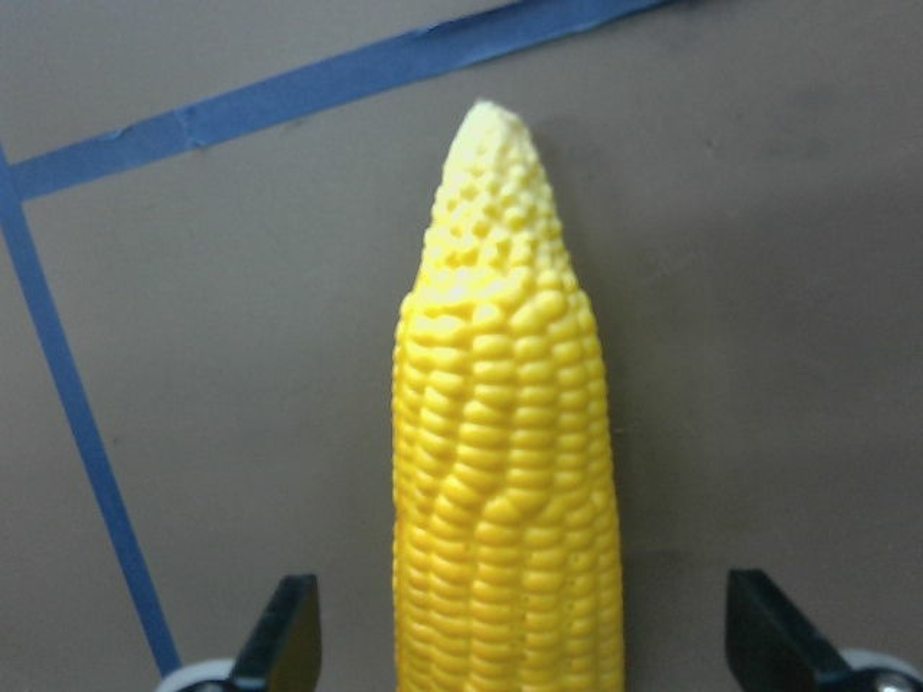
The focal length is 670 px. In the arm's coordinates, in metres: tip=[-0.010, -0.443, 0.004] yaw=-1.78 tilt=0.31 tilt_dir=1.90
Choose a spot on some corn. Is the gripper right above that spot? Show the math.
Corn: pixel (505, 477)
Going straight down, the gripper lands at: (522, 570)
Gap right in the image ≈ 0.004 m
Gap up in the image ≈ 0.046 m
Image right, in the arm's axes = (cos(yaw), sin(yaw)) = (cos(-1.78), sin(-1.78)) = (-0.208, -0.978)
Image up, in the arm's axes = (-sin(yaw), cos(yaw)) = (0.978, -0.208)
Move = gap right × image right + gap up × image up = 0.004 × (-0.208, -0.978) + 0.046 × (0.978, -0.208) = (0.044, -0.013) m
Goal = tip + move = (-0.010, -0.443) + (0.044, -0.013) = (0.034, -0.456) m
Length of the move = √(0.044² + (-0.013)²) = 0.046 m
Lined up (within 0.02 m)? 0.046 ≥ 0.02, so no
